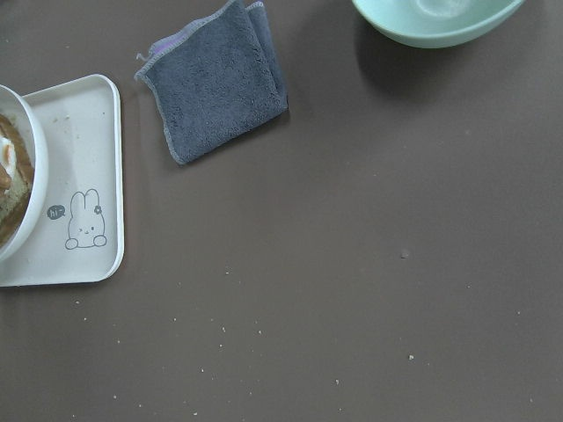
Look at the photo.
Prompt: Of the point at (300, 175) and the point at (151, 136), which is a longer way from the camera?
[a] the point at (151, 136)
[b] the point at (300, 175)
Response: a

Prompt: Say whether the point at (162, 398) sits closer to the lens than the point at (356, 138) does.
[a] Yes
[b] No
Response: b

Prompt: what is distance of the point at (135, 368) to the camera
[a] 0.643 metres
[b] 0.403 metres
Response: b

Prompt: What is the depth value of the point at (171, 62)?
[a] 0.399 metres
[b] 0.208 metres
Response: a

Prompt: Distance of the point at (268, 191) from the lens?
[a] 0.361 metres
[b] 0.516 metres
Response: a

